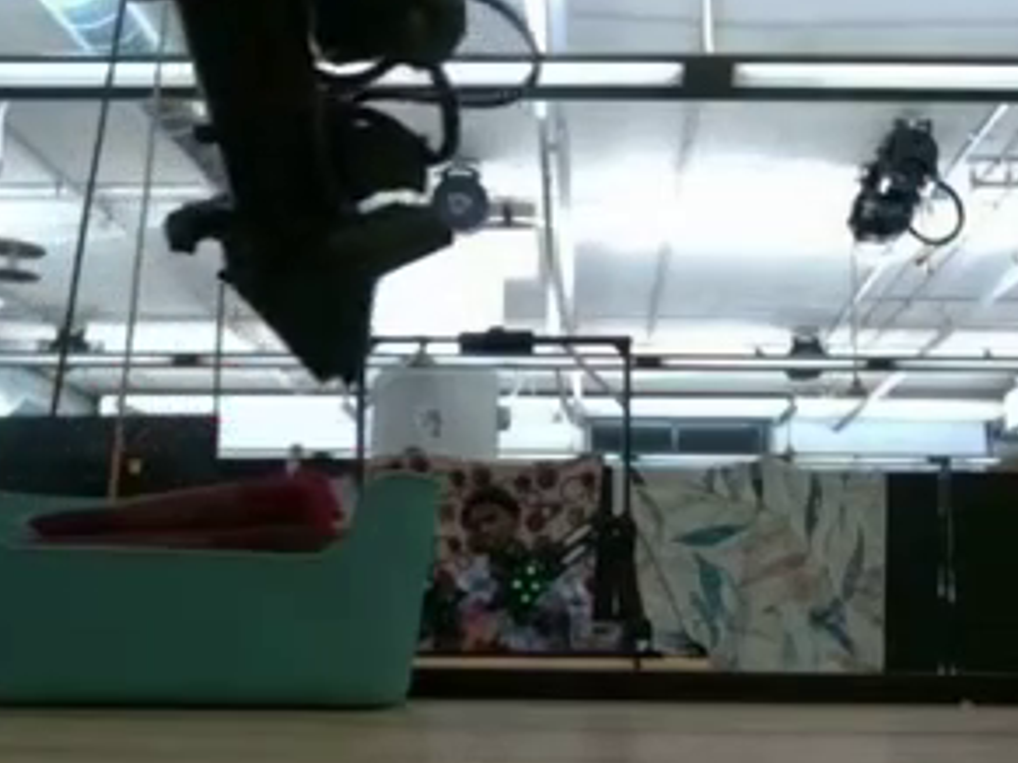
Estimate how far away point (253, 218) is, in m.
0.558
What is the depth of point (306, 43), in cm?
53.7
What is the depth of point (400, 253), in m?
0.520
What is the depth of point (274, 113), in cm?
53.3
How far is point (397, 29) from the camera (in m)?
0.557
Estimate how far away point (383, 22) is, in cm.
54.9
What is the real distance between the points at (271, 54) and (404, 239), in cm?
10.5
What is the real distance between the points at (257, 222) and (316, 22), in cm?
10.1
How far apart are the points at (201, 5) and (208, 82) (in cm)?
3.4
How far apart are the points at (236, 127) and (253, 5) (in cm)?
5.4
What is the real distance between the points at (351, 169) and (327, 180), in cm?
1.6
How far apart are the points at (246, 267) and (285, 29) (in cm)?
12.4
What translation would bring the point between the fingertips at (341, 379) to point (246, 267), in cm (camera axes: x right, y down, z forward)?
-4.3, -5.5, -3.1
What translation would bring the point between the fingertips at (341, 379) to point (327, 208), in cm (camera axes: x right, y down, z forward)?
0.6, -7.6, -6.5
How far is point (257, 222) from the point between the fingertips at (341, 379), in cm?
10.1
